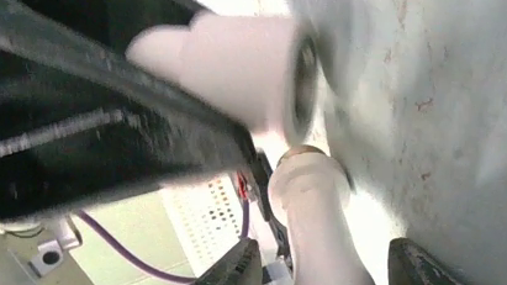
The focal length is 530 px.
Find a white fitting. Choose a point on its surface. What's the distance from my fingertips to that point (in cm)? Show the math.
Where the fingertips would meet: at (324, 244), depth: about 14.9 cm
White fitting: at (237, 62), depth: about 13.3 cm
Forward = object depth - fingertip depth = 13.3 - 14.9 = -1.6 cm
Right of the fingertips: about -2.2 cm
Down from the fingertips: about -4.8 cm
Total distance = sqrt(forward^2 + right^2 + down^2) = sqrt((-1.6)^2 + (-2.2)^2 + (-4.8)^2) = 5.5 cm
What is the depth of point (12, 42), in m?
0.125
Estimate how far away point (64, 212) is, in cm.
15.7
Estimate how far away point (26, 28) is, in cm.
12.8
